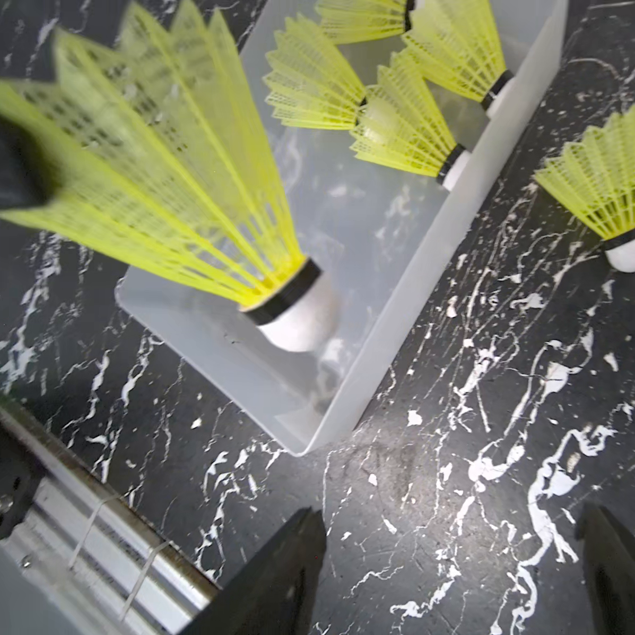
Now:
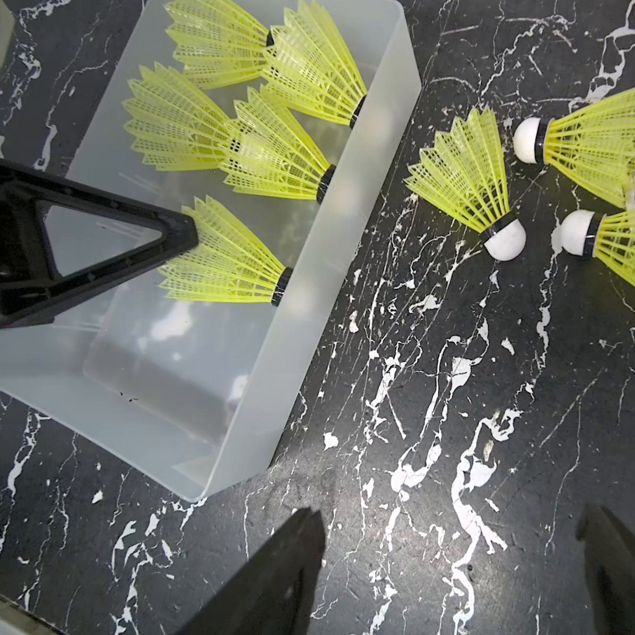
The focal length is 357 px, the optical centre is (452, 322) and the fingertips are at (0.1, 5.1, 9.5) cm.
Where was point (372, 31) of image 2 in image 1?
[524, 1]
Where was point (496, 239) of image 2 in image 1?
[624, 249]
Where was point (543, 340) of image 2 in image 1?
out of view
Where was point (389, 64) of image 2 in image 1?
[542, 44]
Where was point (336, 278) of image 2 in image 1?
[442, 260]
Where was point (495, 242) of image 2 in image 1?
[622, 252]
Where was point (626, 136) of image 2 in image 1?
out of view
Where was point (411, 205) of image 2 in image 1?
[529, 195]
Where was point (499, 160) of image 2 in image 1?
out of view
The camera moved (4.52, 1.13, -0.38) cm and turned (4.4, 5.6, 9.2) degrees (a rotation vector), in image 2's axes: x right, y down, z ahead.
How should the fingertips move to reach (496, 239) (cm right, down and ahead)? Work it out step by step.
Same point in image 1: (624, 249)
Lens distortion: small
With the camera's turn undone = (624, 249) rotated by (-4.4, -5.6, -9.2) degrees = (570, 257)
Disparity in x = 570 - 496 = 74 px
Pixels from centre = 570 - 452 = 118 px
Depth = (focal length × move right - pixels from centre × move ahead) / disparity = (357 × 4.52 - 118 × (-0.38)) / 74 = (1613.64 - (-44.84)) / 74 = 1658.48 / 74 = 22.4 cm
Right of the camera ≈ 2.8 cm
Down from the camera ≈ -4.8 cm
Offset = (right, down, depth) - fingertips = (2.8, -4.8, 22.4) - (0.1, 5.1, 9.5) = (2.7, -9.9, 12.9) cm
Would the fingertips close on that exact spot? no
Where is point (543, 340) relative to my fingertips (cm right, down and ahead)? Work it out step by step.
Same point in image 1: out of view, so can't triangulate
Depth ≈ 23.3 cm
Right of the camera = (x - centre x) × depth / focal length = (543 - 452) × 23.3 / 357 = 5.9 cm
Down from the camera = (y - centre y) × depth / focal length = (340 - 322) × 23.3 / 357 = 1.2 cm
Offset = (right, down, depth) - fingertips = (5.9, 1.2, 23.3) - (0.1, 5.1, 9.5) = (5.8, -3.9, 13.8) cm
Would the fingertips close on that exact spot? no
